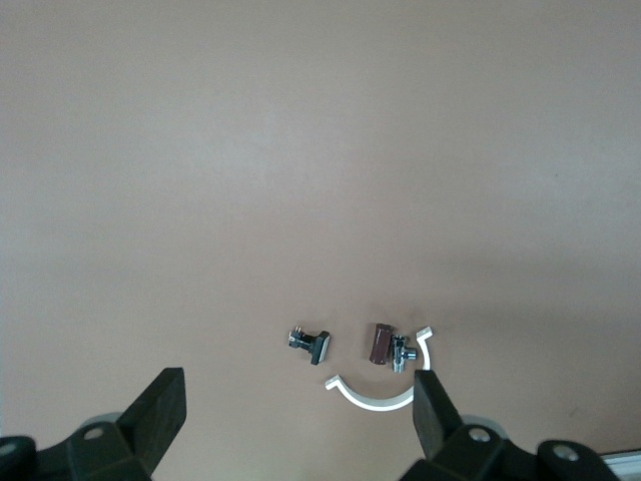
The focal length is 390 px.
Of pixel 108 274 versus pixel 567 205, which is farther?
pixel 108 274

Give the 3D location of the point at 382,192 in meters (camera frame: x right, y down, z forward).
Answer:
(0.093, -0.083, 0.619)

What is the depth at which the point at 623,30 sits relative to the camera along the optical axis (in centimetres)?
55.1

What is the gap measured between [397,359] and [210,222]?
38.3 cm

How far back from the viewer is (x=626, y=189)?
0.576 m

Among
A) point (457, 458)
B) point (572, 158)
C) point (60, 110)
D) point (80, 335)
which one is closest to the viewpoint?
point (457, 458)

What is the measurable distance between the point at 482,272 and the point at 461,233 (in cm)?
7.0

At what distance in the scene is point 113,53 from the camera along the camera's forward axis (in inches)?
25.20

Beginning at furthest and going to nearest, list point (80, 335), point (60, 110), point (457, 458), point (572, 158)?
point (80, 335)
point (60, 110)
point (572, 158)
point (457, 458)

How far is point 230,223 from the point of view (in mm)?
654

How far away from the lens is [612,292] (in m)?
0.597

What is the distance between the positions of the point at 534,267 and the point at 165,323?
627 millimetres

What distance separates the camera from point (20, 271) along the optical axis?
2.330ft

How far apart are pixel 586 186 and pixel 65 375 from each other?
37.69 inches

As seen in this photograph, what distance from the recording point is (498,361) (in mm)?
630

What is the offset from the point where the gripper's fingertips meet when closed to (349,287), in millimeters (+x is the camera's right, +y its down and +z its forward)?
(52, 8, 480)

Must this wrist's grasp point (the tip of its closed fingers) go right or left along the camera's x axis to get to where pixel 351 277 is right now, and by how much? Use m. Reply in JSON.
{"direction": "right", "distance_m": 0.055}

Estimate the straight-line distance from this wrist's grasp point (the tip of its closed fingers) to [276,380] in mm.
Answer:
549

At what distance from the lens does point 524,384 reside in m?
0.630

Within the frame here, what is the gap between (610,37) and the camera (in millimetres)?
554

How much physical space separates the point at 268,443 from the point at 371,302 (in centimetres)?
32.2

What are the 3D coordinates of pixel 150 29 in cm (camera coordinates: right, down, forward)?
(-28.2, -35.1, 62.8)

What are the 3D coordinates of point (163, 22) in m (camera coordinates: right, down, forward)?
(-0.259, -0.360, 0.624)

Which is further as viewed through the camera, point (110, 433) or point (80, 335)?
point (80, 335)

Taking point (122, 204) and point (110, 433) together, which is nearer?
point (110, 433)

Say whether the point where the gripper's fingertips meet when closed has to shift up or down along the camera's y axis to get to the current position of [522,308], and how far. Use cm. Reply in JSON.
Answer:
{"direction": "down", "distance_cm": 3.9}

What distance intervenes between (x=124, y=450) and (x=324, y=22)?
2.080ft
